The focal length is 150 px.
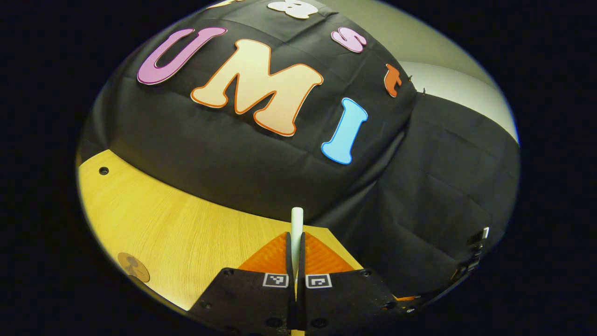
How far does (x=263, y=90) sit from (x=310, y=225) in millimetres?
720

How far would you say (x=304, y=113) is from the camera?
0.46 meters

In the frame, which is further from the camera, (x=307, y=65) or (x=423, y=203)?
(x=423, y=203)

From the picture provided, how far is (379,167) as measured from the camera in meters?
0.76

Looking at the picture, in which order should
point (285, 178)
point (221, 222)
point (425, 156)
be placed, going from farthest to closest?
point (425, 156) > point (285, 178) > point (221, 222)

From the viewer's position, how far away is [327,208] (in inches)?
28.84

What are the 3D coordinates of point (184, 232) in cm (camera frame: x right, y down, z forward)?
(-29.7, 18.1, 27.0)

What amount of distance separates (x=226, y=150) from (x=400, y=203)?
0.84m

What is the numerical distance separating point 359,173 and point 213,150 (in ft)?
2.16

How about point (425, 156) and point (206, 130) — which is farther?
point (425, 156)

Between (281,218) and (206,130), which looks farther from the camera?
(281,218)

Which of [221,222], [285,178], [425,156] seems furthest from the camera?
[425,156]

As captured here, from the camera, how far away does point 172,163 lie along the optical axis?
0.35m

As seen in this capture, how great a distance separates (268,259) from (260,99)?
440 millimetres

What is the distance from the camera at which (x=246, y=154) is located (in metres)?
0.45

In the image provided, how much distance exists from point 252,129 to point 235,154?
10.0 cm

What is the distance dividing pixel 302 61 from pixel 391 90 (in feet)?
1.77

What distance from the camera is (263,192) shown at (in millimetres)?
529

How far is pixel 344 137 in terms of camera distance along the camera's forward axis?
0.58m

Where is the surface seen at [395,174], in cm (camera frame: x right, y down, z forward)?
(55.1, 2.4, 72.6)

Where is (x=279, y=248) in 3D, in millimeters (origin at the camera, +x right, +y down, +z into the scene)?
(-16, 70, 104)

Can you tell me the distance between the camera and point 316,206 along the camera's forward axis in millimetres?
688

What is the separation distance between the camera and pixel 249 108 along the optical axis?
383mm
